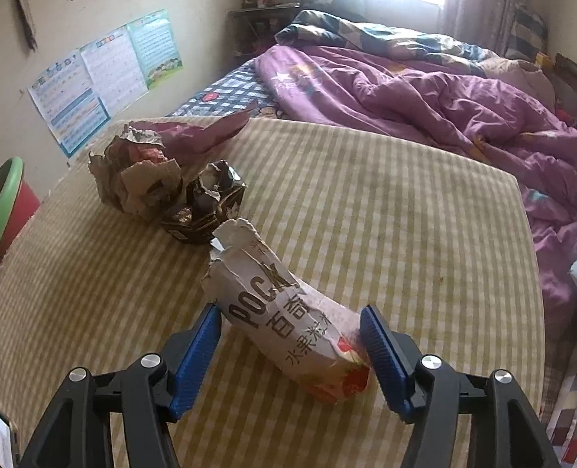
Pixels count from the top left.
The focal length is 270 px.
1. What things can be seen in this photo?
Crumpled wrappers, a striped surface, purple cloth, printed papers and gripper fingers.
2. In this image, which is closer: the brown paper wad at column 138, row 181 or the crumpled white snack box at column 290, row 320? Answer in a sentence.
Of the brown paper wad at column 138, row 181 and the crumpled white snack box at column 290, row 320, nearest the camera position is the crumpled white snack box.
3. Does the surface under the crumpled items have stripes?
Yes, it has thin stripes.
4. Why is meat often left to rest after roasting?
Resting helps the meat keep more of its juices when it is cut.
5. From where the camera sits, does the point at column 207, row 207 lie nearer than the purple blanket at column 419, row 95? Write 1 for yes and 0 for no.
1
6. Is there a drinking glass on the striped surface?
No, there is no drinking glass on it.
